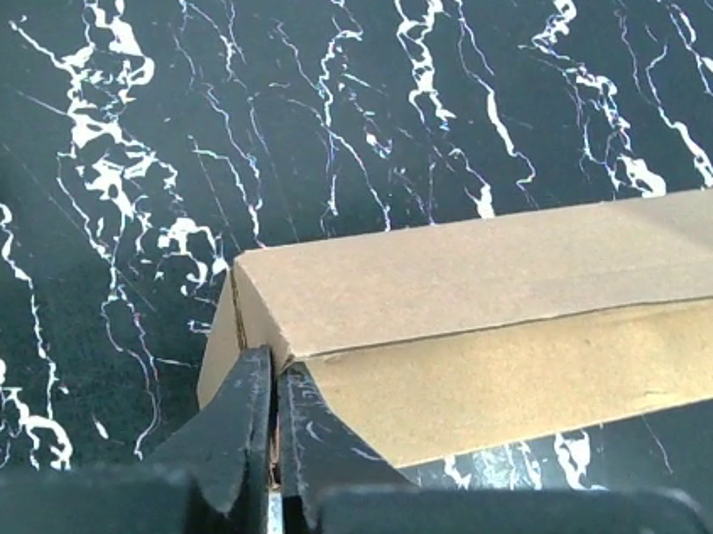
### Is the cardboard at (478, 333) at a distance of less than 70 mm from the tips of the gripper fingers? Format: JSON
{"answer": true}

